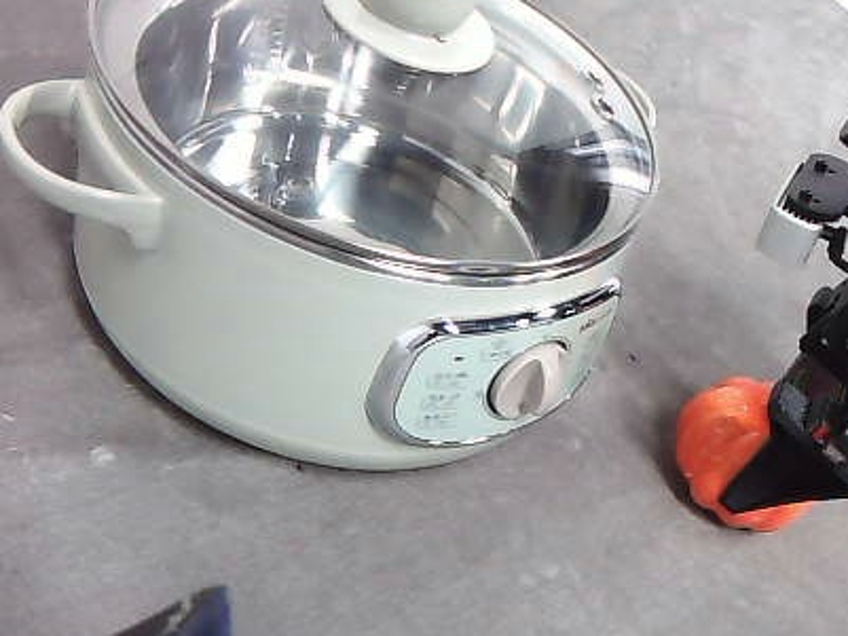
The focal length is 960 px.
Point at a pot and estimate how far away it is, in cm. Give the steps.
Location: (223, 311)
Edges: (89, 4), (584, 375)
Apparent span = √((584 − 89)² + (375 − 4)²) = 619 px
True span ≈ 24.4 cm
Distance = focal length × true span / apparent span = 960 × 24.4 / 619 = 37.8 cm
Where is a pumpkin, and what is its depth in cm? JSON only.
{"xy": [724, 444], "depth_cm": 48.0}
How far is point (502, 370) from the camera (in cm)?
39.0
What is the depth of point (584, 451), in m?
0.51
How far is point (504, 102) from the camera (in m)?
0.50
